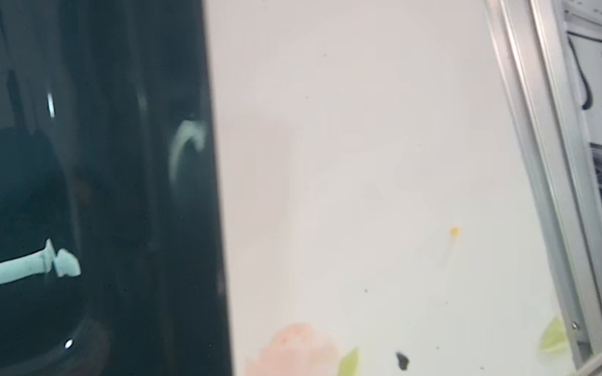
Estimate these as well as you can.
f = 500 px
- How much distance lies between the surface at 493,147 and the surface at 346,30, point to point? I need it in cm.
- I'd say 8.4 cm.
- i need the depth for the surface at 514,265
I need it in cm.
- I'd estimate 25.0 cm.
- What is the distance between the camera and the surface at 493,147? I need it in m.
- The depth is 0.215 m.
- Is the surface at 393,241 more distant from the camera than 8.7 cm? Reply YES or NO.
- YES
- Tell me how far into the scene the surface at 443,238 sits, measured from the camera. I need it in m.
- Roughly 0.223 m from the viewpoint.
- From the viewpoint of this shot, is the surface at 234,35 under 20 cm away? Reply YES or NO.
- YES
